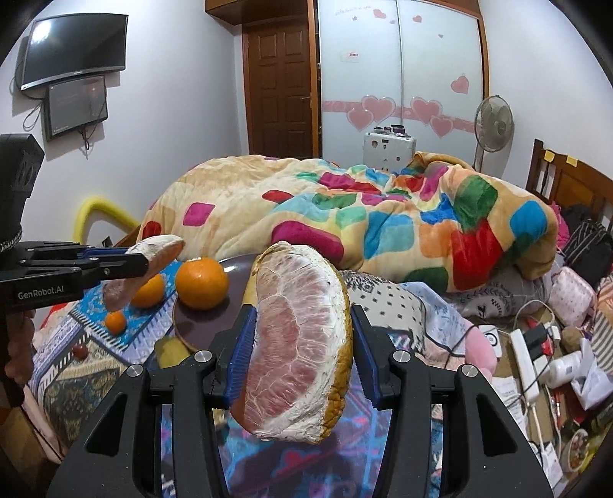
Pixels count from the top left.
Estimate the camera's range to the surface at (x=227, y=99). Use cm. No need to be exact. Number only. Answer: 214
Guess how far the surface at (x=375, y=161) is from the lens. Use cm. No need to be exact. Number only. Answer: 154
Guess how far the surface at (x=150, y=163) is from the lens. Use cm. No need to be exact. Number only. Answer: 135
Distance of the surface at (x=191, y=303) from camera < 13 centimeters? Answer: No
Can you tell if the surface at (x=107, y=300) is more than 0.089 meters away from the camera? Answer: Yes
